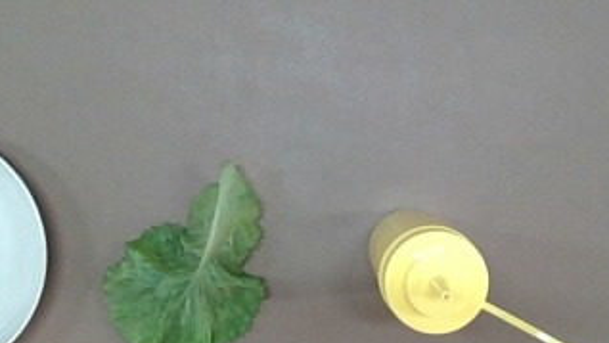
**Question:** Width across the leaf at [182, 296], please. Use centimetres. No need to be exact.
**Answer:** 14 cm

